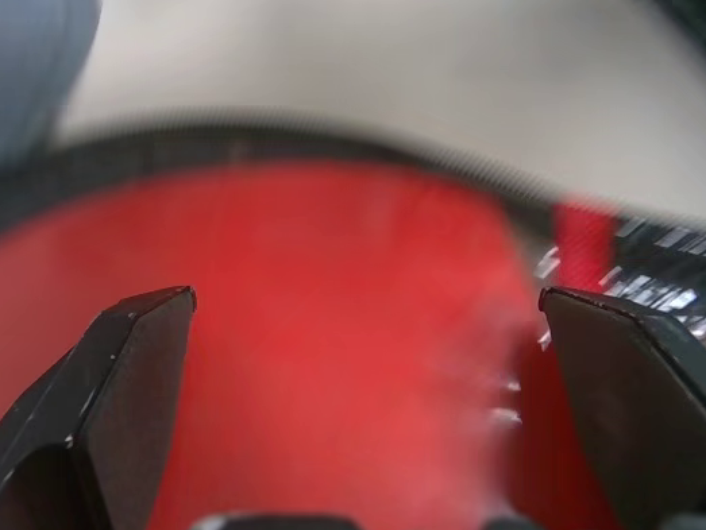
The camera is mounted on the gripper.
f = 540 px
Between point (22, 456) and point (516, 235), the greater distance from the camera belongs to point (516, 235).
Looking through the camera, point (408, 467) is about 9 centimeters away.
Straight-line distance, point (408, 467) to point (516, 235): 5 centimeters.
The camera is separated from point (613, 305) by 8 centimeters.
A string stretched from point (22, 456) to point (494, 308) would measure 8 centimeters.
